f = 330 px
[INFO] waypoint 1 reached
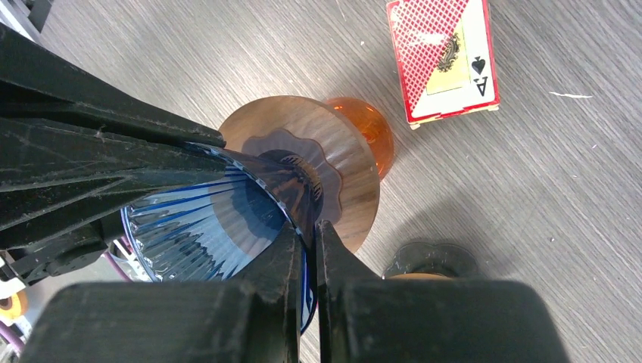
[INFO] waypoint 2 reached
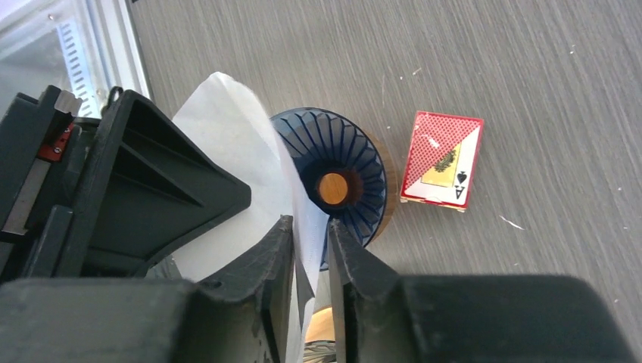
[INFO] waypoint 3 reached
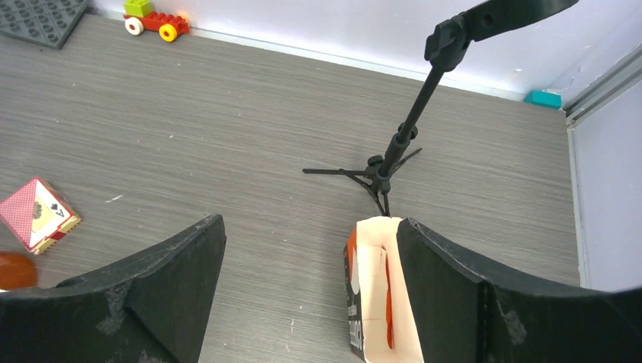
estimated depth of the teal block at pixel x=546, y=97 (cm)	57
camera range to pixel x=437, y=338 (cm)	10
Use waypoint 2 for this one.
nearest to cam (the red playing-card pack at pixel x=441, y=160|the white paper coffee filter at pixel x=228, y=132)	white paper coffee filter
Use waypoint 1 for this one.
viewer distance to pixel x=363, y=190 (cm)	16
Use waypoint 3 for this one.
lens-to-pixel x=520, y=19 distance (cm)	18
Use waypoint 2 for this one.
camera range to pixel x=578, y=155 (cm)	31
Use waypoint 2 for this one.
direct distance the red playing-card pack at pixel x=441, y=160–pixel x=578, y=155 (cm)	13
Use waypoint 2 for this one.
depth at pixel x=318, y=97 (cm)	39
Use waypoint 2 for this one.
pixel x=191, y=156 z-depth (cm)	15
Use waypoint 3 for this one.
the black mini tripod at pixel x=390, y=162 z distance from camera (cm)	39
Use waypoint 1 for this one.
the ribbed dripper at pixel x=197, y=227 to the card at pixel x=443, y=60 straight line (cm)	20
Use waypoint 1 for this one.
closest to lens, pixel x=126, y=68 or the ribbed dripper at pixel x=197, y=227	ribbed dripper at pixel x=197, y=227
